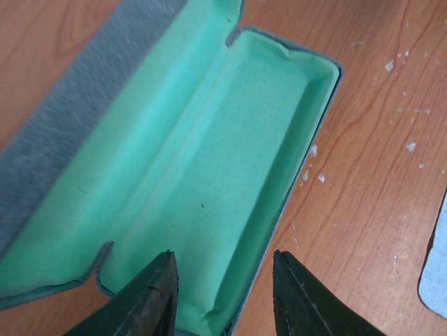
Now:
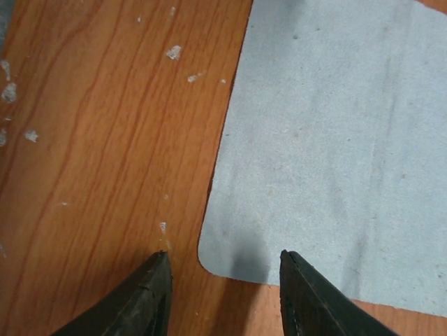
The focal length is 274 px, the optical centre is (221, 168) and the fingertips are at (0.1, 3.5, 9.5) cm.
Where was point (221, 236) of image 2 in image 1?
[437, 282]
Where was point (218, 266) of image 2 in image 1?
[434, 304]
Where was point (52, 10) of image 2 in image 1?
[341, 108]
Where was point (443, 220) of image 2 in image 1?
out of view
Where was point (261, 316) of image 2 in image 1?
out of view
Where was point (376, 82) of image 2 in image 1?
out of view
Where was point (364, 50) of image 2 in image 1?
out of view
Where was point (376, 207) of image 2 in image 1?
out of view
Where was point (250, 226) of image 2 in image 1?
out of view
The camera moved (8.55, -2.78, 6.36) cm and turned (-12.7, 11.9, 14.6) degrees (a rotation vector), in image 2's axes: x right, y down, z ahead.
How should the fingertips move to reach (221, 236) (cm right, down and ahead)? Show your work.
In image 1: (437, 282)
Lens distortion: small
With the camera's turn undone = (437, 282) rotated by (12.7, -11.9, -14.6) degrees = (361, 166)
Shift in x = 361 - 221 = 140 px
Pixels from centre = 361 - 221 = 140 px
Depth = (focal length × move right - pixels from centre × move ahead) / shift = (274 × 8.55 - 140 × 6.36) / 140 = (2342.7 - 890.4) / 140 = 1452.3 / 140 = 10.4 cm
Right of the camera = (x - centre x) × depth / focal length = (221 - 221) × 10.4 / 274 = 0.0 cm
Down from the camera = (y - centre y) × depth / focal length = (236 - 168) × 10.4 / 274 = 2.6 cm
Offset = (right, down, depth) - fingertips = (0.0, 2.6, 10.4) - (0.1, 3.5, 9.5) = (-0.1, -0.9, 0.9) cm
Between the fingers? maybe
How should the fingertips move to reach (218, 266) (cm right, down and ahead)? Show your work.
In image 1: (434, 304)
Lens distortion: small
With the camera's turn undone = (434, 304) rotated by (12.7, -11.9, -14.6) degrees = (361, 183)
Shift in x = 361 - 218 = 143 px
Pixels from centre = 361 - 221 = 140 px
Depth = (focal length × move right - pixels from centre × move ahead) / shift = (274 × 8.55 - 140 × 6.36) / 143 = (2342.7 - 890.4) / 143 = 1452.3 / 143 = 10.2 cm
Right of the camera = (x - centre x) × depth / focal length = (218 - 221) × 10.2 / 274 = -0.1 cm
Down from the camera = (y - centre y) × depth / focal length = (266 - 168) × 10.2 / 274 = 3.6 cm
Offset = (right, down, depth) - fingertips = (-0.1, 3.6, 10.2) - (0.1, 3.5, 9.5) = (-0.2, 0.1, 0.7) cm
Between the fingers? yes
